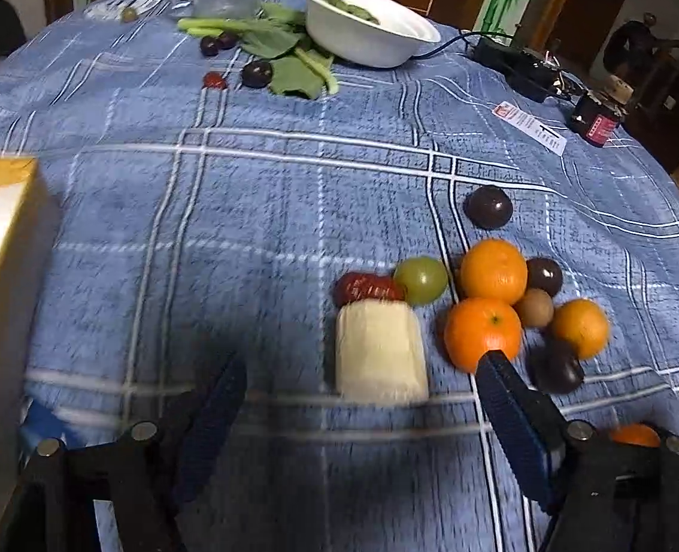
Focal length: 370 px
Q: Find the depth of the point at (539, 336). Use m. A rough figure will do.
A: 0.17 metres
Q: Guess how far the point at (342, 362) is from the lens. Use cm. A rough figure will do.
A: 13 centimetres
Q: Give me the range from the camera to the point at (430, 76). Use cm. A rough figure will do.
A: 33 centimetres
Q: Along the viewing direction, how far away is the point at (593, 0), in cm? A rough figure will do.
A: 256 centimetres
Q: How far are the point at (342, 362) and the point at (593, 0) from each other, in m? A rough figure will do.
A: 4.95 metres
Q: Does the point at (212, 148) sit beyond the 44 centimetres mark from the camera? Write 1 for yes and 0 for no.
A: 0
